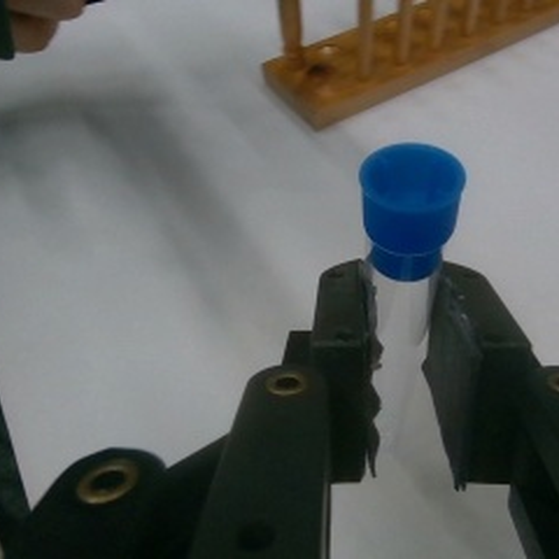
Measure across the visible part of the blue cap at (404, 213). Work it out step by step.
True size ~ 1.3 cm
Edges: (364, 213), (457, 213)
Size in pixels = 457 - 364 = 93 px
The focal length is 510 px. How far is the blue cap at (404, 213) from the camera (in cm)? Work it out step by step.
Distance = focal length * true size / size in pixels = 510 * 1.3 / 93 = 7.1 cm
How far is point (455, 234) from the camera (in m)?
0.27
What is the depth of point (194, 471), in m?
0.07
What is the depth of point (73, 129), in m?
0.33
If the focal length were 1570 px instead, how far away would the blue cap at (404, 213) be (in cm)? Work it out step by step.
Distance = focal length * true size / size in pixels = 1570 * 1.3 / 93 = 21.9 cm
